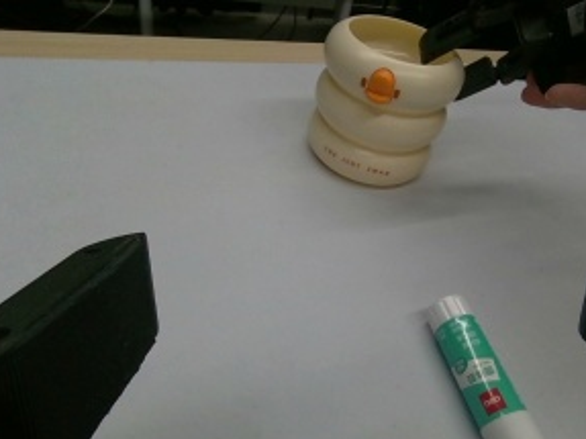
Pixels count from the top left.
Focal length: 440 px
<question>Within the frame, could more equal-width items be lined up side by side to the right of the cup than to its left?</question>
<answer>no</answer>
<question>The cup would linger in the frame longest under a pan in which direction, left or right?</question>
<answer>right</answer>
